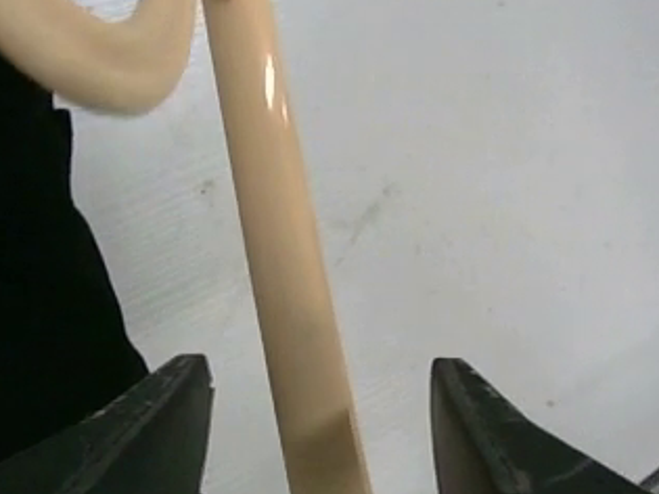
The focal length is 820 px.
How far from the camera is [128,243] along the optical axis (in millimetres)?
353

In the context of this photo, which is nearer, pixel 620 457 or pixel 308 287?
pixel 308 287

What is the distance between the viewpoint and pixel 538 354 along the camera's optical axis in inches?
18.33

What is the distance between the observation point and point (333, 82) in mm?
400

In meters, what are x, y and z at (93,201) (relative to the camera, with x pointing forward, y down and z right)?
(0.346, -0.018, -0.098)

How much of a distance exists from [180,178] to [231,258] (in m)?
0.042

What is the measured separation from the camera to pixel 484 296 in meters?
0.446

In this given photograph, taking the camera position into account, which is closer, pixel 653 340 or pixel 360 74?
pixel 360 74

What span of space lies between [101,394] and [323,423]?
18.5 centimetres

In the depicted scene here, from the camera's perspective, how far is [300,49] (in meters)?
0.392

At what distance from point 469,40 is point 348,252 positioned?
0.135 metres

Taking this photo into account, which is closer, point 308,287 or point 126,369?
point 308,287

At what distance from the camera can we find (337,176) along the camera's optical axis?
40.2 centimetres

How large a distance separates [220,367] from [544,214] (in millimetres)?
211

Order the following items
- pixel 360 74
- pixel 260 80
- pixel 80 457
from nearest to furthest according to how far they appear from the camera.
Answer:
pixel 80 457, pixel 260 80, pixel 360 74

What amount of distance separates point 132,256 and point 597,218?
0.281 metres

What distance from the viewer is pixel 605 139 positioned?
49.1 cm

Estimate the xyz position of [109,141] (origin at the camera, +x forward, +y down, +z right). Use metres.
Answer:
(0.349, -0.044, -0.092)

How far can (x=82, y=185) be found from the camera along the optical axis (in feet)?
1.130

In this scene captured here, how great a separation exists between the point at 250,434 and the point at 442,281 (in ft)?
0.427

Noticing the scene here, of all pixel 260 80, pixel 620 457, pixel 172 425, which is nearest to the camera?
pixel 172 425

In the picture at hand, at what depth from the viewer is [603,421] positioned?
492 mm

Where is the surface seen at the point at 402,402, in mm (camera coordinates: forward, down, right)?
(422, 81, 38)
